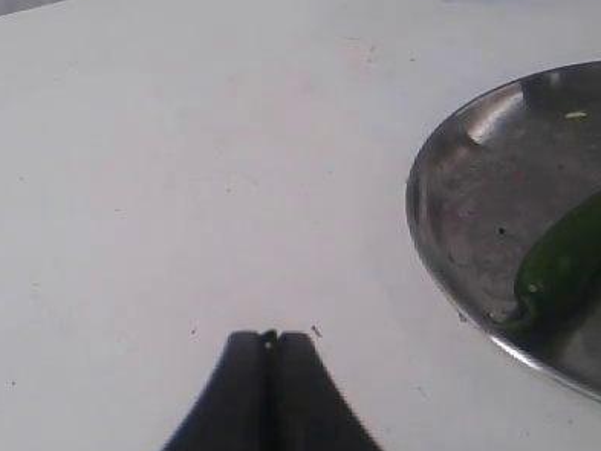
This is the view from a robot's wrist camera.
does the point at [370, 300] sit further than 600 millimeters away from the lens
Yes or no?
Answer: No
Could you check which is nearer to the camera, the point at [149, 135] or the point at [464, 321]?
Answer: point at [464, 321]
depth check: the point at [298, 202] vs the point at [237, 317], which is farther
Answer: point at [298, 202]
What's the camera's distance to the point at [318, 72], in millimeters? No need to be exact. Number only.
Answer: 526
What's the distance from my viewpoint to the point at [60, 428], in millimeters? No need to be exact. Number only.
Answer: 300
